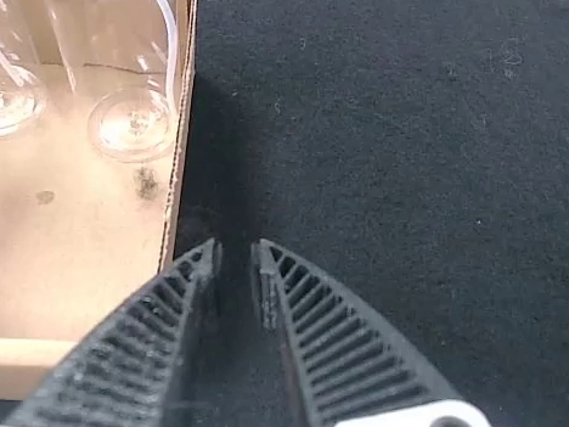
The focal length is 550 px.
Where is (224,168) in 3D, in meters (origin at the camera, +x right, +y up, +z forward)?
(-0.030, 0.023, 0.275)

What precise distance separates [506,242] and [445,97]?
0.299 ft

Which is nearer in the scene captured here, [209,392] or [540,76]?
[209,392]

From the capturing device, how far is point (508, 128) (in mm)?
306

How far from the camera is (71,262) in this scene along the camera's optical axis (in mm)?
250

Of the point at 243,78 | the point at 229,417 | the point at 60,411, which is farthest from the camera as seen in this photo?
the point at 243,78

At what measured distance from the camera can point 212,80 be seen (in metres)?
0.30

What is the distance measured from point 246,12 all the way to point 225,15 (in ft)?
0.04

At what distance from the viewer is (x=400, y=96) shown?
0.31 metres

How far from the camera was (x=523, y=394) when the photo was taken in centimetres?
23.7

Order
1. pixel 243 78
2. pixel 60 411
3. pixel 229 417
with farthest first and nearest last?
pixel 243 78, pixel 229 417, pixel 60 411

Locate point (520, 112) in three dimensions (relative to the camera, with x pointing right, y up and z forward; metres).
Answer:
(0.134, 0.057, 0.313)

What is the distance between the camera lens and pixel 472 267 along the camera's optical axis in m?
0.26

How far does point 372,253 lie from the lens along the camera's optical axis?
0.851ft

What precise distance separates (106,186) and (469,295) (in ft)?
0.59

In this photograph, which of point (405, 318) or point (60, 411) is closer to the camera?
point (60, 411)

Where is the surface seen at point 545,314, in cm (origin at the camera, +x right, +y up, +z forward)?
(11.8, -4.6, 25.6)

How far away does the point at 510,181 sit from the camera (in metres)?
0.29

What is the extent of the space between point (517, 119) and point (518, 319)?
11.8 centimetres

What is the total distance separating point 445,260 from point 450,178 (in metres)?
0.05

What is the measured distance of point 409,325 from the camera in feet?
0.80

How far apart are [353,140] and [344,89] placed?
3.5cm

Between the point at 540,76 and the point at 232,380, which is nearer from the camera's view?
the point at 232,380
